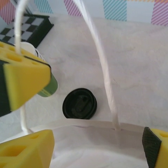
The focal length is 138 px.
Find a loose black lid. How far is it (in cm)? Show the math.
Pixel: (79, 103)
Edge pixels: (63, 102), (97, 104)
Size in pixels = √((97 − 63)² + (104 − 102)²) = 34 px
Actual size ≈ 9.2 cm
Depth = focal length × actual size / size in pixels = 138 × 9.2 / 34 = 37.3 cm
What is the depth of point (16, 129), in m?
0.386
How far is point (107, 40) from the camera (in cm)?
48.6
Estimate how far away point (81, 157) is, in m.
0.313
